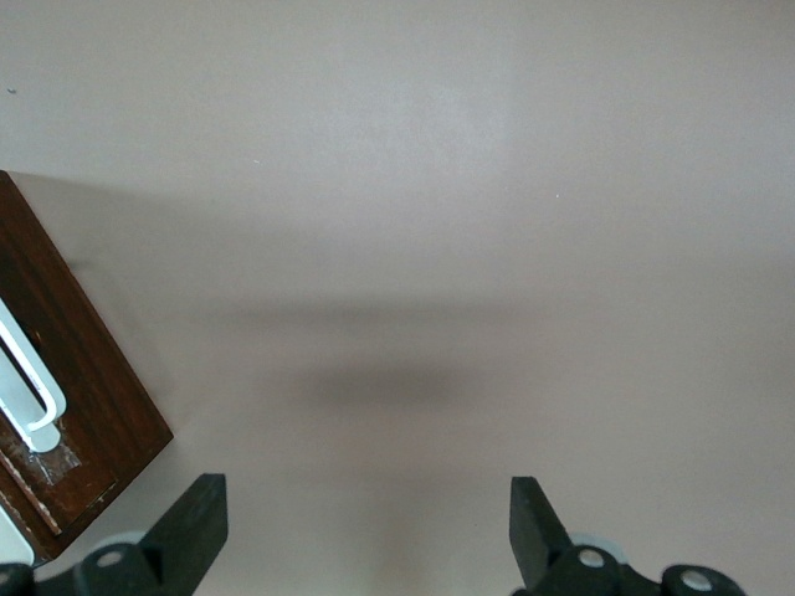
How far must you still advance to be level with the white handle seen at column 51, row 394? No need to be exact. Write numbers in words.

twenty-four centimetres

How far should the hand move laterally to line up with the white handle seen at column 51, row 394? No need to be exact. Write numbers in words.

twenty-eight centimetres to the left

